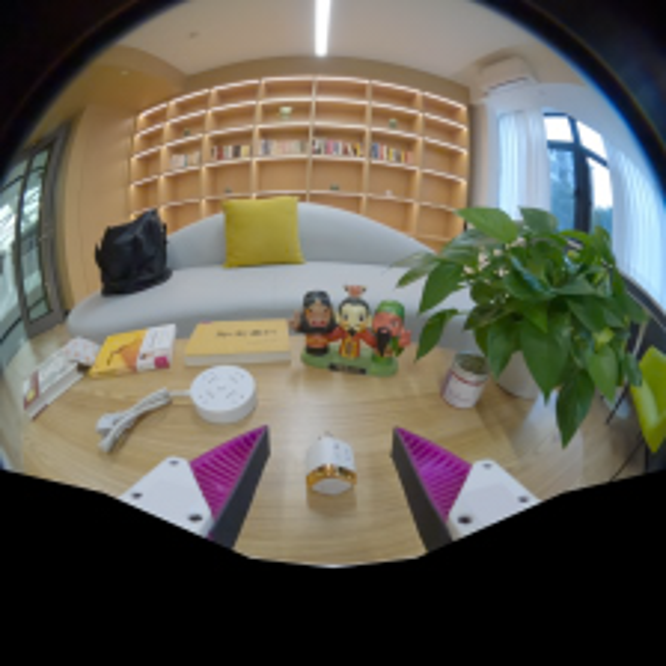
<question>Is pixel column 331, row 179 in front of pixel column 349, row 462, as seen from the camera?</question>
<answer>No.</answer>
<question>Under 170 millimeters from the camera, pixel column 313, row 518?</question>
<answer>No.</answer>
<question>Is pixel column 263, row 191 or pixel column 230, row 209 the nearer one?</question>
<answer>pixel column 230, row 209</answer>
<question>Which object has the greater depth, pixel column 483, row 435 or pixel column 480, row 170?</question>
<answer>pixel column 480, row 170</answer>
